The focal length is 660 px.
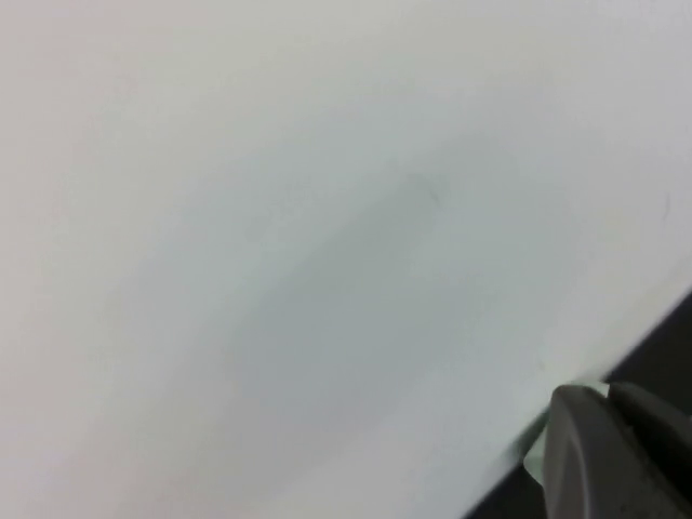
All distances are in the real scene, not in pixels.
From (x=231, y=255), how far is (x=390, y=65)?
126 millimetres

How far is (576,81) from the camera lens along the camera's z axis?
1.267 feet

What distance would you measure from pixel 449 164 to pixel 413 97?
54 mm

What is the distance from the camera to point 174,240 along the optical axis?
1.064 ft

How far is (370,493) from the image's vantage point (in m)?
0.531

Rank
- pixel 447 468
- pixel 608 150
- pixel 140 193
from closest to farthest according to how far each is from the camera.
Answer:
1. pixel 140 193
2. pixel 608 150
3. pixel 447 468

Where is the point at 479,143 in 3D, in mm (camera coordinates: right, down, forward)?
(76, -71, 381)

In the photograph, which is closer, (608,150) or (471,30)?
(471,30)

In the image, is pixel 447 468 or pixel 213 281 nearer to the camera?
pixel 213 281

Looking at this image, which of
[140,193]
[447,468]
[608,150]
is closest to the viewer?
[140,193]

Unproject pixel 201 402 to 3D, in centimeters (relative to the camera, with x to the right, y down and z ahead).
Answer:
(-8.6, 8.0, 38.7)

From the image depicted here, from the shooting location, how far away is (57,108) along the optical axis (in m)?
0.270

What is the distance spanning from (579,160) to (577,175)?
1.2 cm

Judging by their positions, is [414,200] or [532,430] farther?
[532,430]

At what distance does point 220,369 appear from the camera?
38.0 cm

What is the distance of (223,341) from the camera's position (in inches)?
14.61

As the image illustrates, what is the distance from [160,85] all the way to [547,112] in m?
0.225

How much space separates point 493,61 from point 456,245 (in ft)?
0.394

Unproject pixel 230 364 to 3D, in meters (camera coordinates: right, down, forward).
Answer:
(-0.068, 0.058, 0.382)

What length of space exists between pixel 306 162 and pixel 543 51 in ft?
0.479

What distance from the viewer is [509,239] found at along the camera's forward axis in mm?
442

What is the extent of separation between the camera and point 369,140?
345mm

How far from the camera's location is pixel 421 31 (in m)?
0.322
